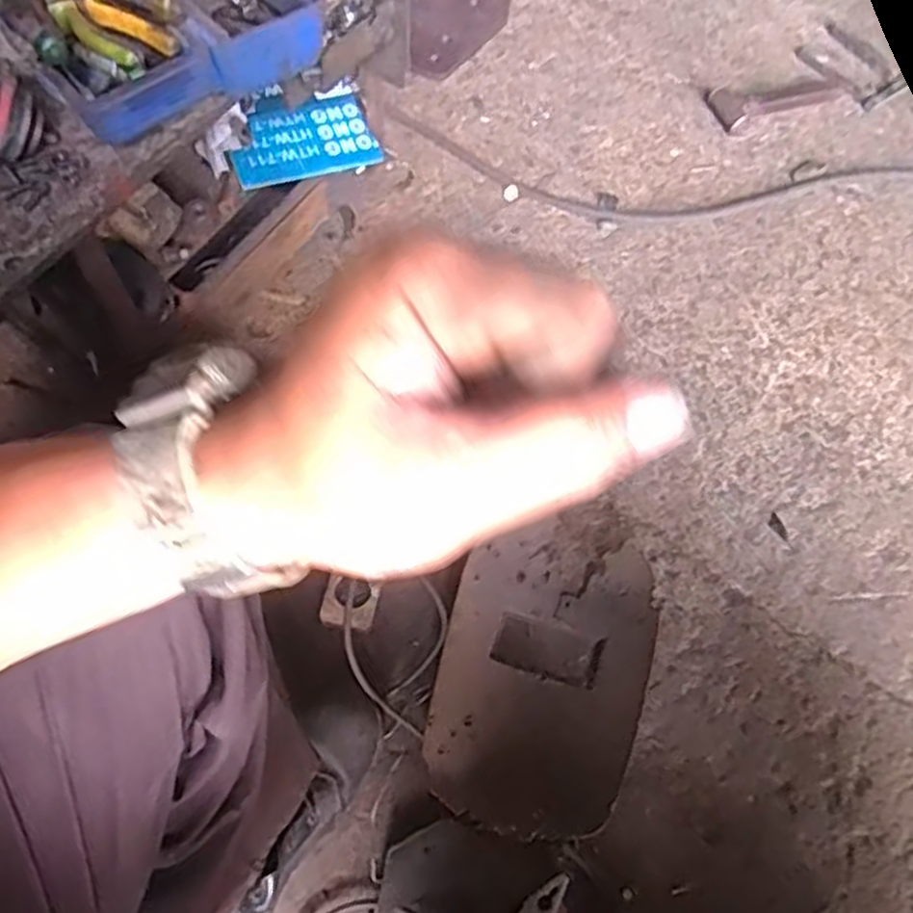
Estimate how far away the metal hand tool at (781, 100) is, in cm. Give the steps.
Edges: (721, 127), (839, 87)
Actual size across the line of sight ≈ 19.6 cm
Size in pixels = √((839 - 721)² + (127 - 87)²) = 125 px
Focal length ≈ 740 px
Distance = focal length × actual size / size in pixels = 740 × 19.6 / 125 = 116.0 cm
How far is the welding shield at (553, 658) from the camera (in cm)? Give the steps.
Edges: (574, 517), (500, 833)
Actual size across the line of sight ≈ 32.8 cm
Size in pixels = √((574 - 500)² + (833 - 517)²) = 325 px
Distance = focal length × actual size / size in pixels = 740 × 32.8 / 325 = 74.7 cm
